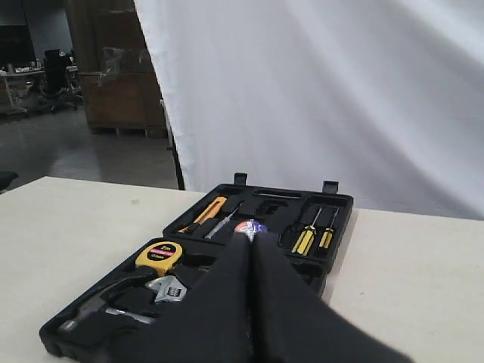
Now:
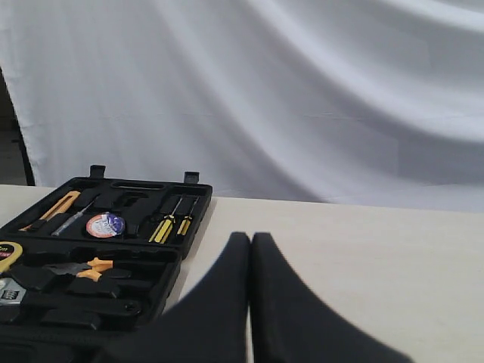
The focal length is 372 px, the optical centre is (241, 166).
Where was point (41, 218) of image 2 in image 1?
[195, 221]
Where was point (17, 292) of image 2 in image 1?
[180, 290]
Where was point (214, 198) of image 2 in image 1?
[355, 210]
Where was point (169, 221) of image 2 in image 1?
[310, 233]
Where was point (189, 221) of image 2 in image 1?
[331, 233]
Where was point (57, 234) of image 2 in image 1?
[209, 237]
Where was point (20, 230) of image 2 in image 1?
[178, 231]
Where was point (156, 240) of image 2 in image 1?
[299, 251]
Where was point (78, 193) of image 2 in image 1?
[224, 199]
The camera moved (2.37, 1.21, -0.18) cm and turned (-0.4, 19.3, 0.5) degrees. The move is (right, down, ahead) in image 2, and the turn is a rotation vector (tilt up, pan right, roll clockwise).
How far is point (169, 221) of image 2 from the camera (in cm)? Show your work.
Same point in image 1: (310, 233)
Lens distortion: small
Without the rotation = (310, 233) rotated by (0.4, -19.3, -0.5) degrees = (184, 230)
Parallax in x = 184 - 169 = 15 px
Pixels from centre = 184 - 241 = -57 px
Depth = (focal length * move right - pixels from centre * move ahead) / parallax = (372 * 2.37 - (-57) * (-0.18)) / 15 = (881.64 - 10.26) / 15 = 871.38 / 15 = 58.1 cm
